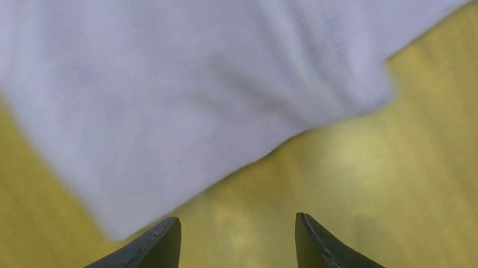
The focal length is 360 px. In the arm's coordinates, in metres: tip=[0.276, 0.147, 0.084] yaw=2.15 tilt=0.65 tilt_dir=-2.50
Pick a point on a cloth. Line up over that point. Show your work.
Cloth: at (154, 72)
Spot straight below the gripper: (245, 186)
Offset right in the picture ≈ -0.045 m
Offset up in the picture ≈ 0.063 m
Picture right, in the arm's axes = (cos(yaw), sin(yaw)) = (cos(2.15), sin(2.15)) = (-0.547, 0.837)
Picture up, in the arm's axes = (-sin(yaw), cos(yaw)) = (-0.837, -0.547)
Move = offset right × picture right + offset up × picture up = -0.045 × (-0.547, 0.837) + 0.063 × (-0.837, -0.547) = (-0.028, -0.072) m
Target = tip + move = (0.276, 0.147) + (-0.028, -0.072) = (0.248, 0.075) m
Distance to move = √((-0.028)² + (-0.072)²) = 0.077 m
Lined up already (within 0.02 m)? 0.077 ≥ 0.02, so no
